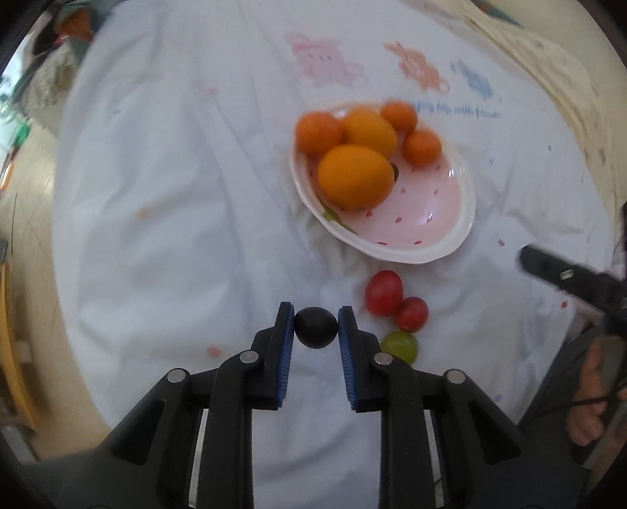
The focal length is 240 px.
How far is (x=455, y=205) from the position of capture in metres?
0.227

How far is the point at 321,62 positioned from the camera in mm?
270

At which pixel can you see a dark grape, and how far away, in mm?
[316, 328], 115 mm

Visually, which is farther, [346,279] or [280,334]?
[346,279]

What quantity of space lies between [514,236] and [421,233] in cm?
16.0

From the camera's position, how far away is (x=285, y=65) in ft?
0.840

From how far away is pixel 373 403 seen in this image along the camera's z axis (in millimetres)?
64

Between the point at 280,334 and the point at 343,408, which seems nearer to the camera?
the point at 280,334

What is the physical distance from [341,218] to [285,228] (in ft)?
0.169

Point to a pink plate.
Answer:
(423, 219)

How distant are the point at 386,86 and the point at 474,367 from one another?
1.196 feet

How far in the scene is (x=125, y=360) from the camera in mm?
131

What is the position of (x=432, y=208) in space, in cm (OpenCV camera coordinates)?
(12.7, -4.6, 23.6)

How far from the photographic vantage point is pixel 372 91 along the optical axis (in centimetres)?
26.8

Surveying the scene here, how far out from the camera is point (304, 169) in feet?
0.682

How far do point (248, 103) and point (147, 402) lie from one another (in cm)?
27.7

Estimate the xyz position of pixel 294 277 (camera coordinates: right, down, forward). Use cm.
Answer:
(-1.6, 2.0, 18.9)

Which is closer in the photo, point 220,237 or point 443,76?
point 220,237

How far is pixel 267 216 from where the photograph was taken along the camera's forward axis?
194mm
